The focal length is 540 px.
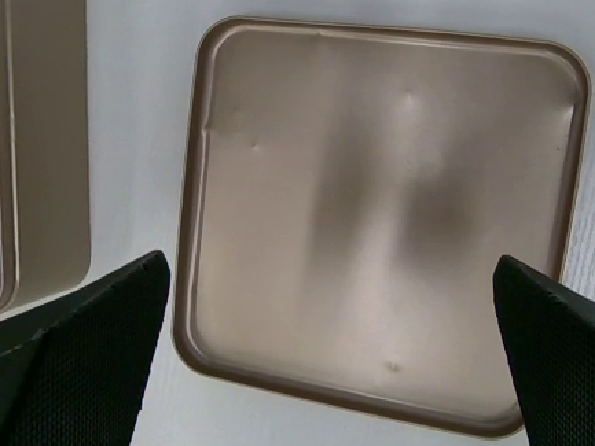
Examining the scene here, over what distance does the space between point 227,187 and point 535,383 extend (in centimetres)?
19.6

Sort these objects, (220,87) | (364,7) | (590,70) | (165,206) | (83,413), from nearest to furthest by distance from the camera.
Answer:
(83,413), (590,70), (364,7), (220,87), (165,206)

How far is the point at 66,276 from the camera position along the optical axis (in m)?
0.297

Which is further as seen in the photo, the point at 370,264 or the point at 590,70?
the point at 370,264

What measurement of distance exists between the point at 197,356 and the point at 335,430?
0.276 ft

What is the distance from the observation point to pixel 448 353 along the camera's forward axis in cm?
26.0

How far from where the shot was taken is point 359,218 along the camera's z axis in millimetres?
264

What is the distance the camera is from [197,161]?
0.285m

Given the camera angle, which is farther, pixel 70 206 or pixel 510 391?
pixel 70 206

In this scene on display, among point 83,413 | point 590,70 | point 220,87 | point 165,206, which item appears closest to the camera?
point 83,413

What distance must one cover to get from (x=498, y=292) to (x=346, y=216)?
0.414 feet

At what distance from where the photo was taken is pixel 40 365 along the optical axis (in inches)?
3.57

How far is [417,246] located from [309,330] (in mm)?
71

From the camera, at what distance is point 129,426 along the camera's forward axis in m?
0.129

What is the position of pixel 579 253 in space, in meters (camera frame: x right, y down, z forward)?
(0.129, 0.014, 0.236)

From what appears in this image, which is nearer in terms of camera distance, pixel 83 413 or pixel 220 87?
pixel 83 413

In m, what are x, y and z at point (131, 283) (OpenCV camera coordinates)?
(-0.038, 0.014, 0.128)

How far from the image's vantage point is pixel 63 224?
0.291 metres

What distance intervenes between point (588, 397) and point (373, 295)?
17.6 centimetres

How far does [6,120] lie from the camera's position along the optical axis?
0.833 feet

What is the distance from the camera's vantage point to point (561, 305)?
0.338ft

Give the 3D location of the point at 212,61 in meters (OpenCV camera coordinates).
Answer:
(-0.043, -0.083, 0.274)

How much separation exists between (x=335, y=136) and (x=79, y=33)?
0.151m
